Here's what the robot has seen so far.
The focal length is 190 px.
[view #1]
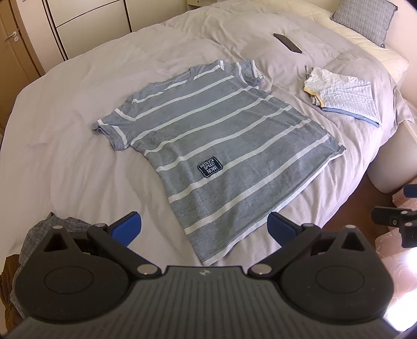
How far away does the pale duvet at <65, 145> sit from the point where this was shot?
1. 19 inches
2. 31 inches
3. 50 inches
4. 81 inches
1.
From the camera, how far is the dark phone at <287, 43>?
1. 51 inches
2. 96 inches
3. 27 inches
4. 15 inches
3.
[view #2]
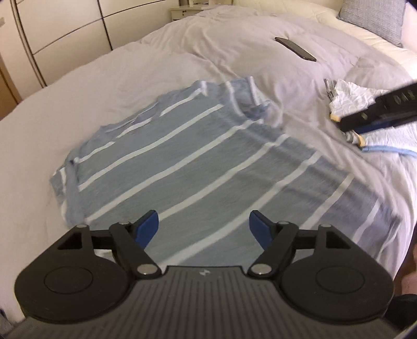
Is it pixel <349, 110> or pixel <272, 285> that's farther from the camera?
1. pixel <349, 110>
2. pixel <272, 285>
1.
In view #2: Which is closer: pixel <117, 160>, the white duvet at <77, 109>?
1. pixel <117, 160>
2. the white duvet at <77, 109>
1.
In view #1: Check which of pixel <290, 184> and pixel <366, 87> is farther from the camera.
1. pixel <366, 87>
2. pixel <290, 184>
1.
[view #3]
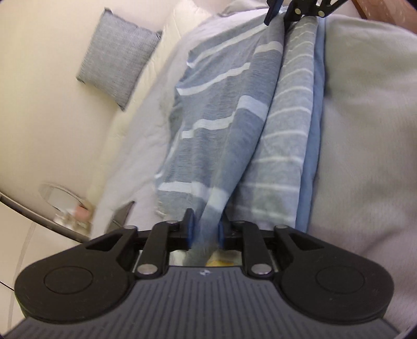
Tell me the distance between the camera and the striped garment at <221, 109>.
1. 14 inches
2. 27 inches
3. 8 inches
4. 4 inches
3.
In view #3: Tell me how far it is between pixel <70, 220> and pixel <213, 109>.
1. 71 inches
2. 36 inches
1.
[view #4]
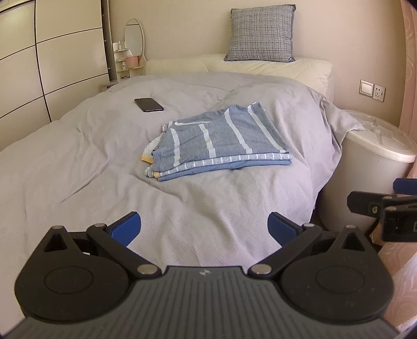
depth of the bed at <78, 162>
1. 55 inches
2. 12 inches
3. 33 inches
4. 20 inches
4.
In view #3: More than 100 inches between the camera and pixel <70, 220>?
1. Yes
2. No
2.
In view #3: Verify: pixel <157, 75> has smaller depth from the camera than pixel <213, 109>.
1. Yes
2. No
2.
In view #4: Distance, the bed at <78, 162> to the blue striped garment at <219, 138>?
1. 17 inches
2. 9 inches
1.
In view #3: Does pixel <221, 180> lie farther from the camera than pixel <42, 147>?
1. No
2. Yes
1.
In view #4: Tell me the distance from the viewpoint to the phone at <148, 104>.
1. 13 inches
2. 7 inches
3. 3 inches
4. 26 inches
4.
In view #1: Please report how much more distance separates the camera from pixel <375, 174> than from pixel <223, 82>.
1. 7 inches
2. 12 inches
2.
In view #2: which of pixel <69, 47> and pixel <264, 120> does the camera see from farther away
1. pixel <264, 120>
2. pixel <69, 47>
2.
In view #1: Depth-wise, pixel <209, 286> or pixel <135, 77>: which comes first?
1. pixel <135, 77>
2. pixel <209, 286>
2.
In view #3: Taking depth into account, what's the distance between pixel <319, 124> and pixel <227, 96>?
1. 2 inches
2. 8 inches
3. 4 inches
3.
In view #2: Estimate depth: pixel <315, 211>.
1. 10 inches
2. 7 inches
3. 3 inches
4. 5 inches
1.
